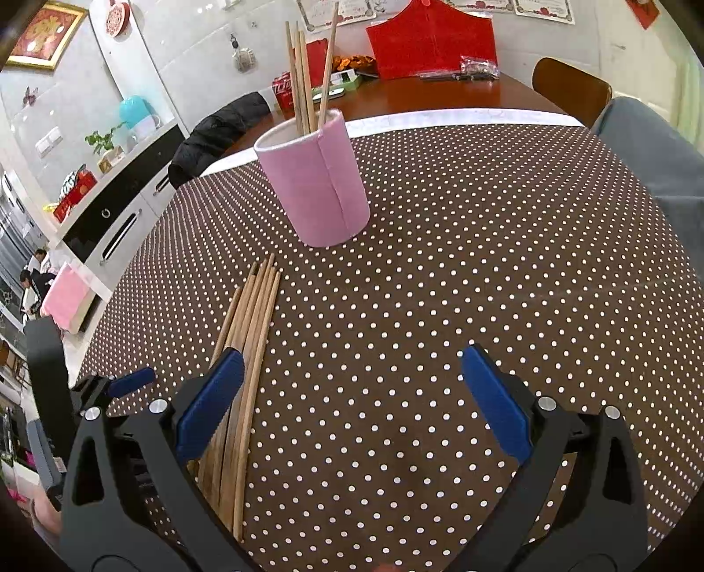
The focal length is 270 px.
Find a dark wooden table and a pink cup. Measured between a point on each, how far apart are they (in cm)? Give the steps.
Dark wooden table: at (440, 97), depth ≈ 48.6 cm
Pink cup: at (317, 181), depth ≈ 20.5 cm
Offset across the image ≈ 38.3 cm
Depth offset = 48.6 - 20.5 = 28.1 cm
Straight-line distance = sqrt(offset across the image^2 + depth offset^2) = sqrt(38.3^2 + 28.1^2) = 47.5 cm
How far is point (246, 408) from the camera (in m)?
0.169
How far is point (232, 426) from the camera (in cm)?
16.1
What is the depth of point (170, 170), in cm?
58.5
